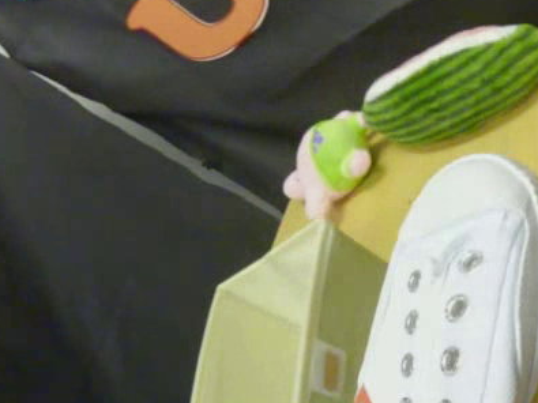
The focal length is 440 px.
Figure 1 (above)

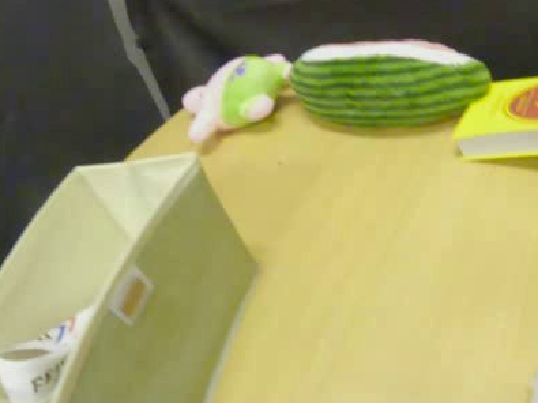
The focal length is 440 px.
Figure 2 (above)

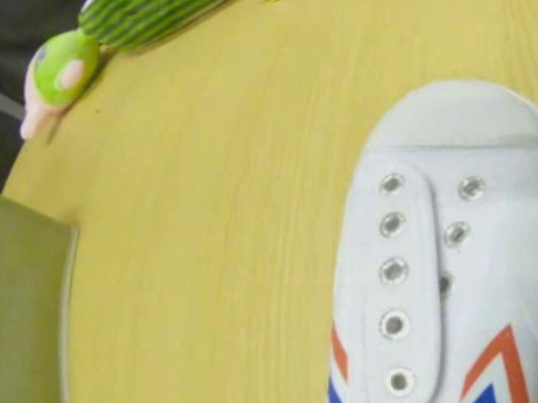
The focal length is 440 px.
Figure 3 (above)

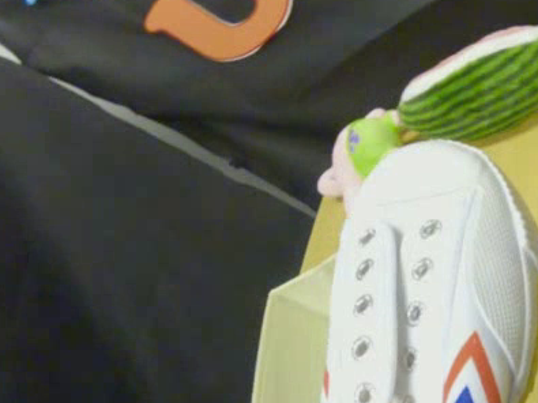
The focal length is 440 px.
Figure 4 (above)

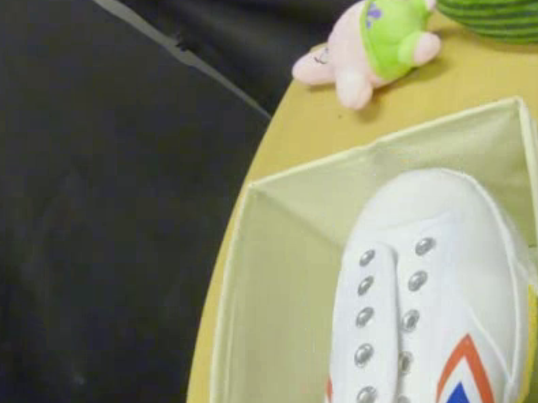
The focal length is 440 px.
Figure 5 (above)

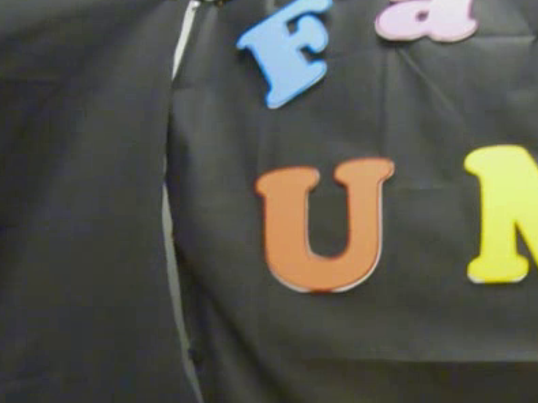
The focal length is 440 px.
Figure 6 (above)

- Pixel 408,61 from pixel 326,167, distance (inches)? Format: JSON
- {"answer_in": 12.4}
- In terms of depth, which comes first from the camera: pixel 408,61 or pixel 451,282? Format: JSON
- {"answer": "pixel 451,282"}
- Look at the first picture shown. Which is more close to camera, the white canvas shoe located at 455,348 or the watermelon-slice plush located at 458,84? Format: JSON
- {"answer": "white canvas shoe"}
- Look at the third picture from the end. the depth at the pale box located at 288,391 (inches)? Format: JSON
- {"answer_in": 17.1}
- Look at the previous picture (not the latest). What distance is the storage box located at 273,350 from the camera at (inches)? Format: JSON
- {"answer_in": 11.0}
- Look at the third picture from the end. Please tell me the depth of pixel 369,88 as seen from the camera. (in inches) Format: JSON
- {"answer_in": 33.5}
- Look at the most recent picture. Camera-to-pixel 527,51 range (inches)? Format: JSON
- {"answer_in": 29.2}
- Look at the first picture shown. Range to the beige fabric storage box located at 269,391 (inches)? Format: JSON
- {"answer_in": 18.1}
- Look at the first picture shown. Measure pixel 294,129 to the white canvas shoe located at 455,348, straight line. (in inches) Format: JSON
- {"answer_in": 35.7}
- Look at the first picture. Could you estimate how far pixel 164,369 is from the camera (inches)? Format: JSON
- {"answer_in": 45.0}
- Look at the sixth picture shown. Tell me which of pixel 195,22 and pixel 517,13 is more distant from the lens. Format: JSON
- {"answer": "pixel 195,22"}
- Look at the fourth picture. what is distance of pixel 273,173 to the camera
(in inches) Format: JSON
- {"answer_in": 45.4}
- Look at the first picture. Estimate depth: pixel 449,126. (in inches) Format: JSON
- {"answer_in": 21.6}
